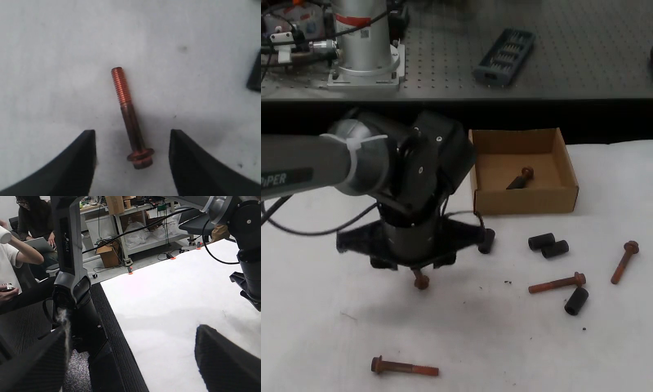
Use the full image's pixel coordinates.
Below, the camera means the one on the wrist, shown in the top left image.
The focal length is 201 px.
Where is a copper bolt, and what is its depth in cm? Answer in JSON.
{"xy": [129, 116], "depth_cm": 15.2}
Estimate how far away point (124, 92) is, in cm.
15.3
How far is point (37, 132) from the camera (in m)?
0.154
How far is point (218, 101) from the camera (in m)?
0.164
